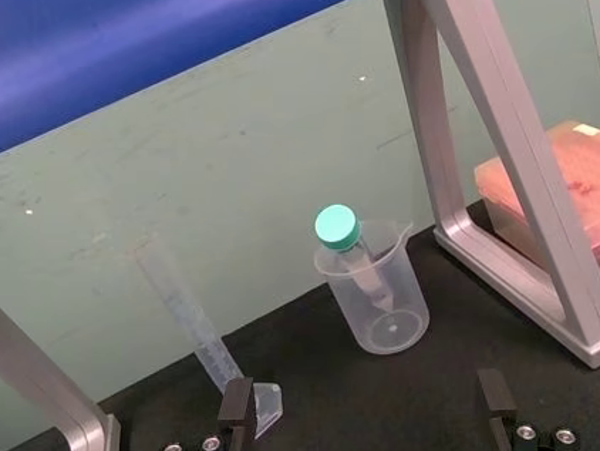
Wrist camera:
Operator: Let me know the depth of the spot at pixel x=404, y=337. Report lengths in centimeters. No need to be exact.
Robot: 35
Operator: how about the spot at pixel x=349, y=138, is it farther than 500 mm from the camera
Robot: Yes
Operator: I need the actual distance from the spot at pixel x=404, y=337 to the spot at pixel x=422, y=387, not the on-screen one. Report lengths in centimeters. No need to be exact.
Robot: 4
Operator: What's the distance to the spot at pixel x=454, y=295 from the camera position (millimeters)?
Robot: 368
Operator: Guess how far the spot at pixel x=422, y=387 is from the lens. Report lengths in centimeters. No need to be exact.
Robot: 32
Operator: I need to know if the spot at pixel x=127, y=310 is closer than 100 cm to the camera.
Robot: Yes
